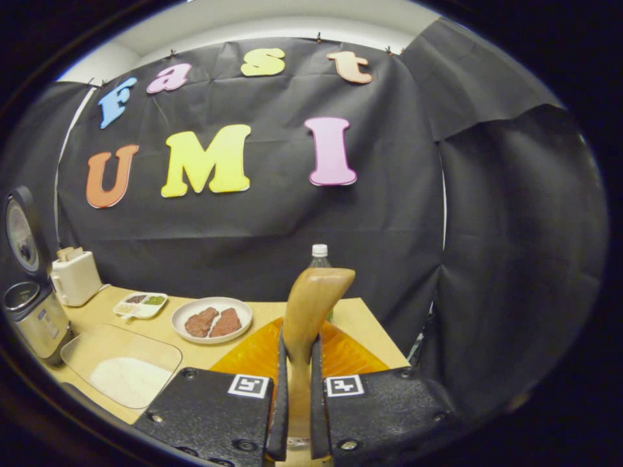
Looking at this photo, what's the depth of the wooden spoon located at (309, 311)? Roughly is fine. Around 9 centimeters
What's the depth to the surface at (289, 194)? Roughly is fine. Around 67 centimeters
How much distance lies between the surface at (366, 294) and the wooden spoon located at (309, 311), point to point? Roughly is fine. Around 68 centimeters
Checking: how far is the surface at (294, 355) from the surface at (289, 194)? Roughly is fine. Around 63 centimeters
Let me know the depth of the surface at (429, 146). Roughly is fine. Around 67 centimeters
How far away from the viewer does the surface at (321, 294) sit? Roughly is fine. Around 9 centimeters
Range to the surface at (350, 149)? Roughly is fine. Around 66 centimeters
Am I right that the surface at (183, 187) is closer to the camera than the surface at (294, 355), or not? Reply YES or NO. NO
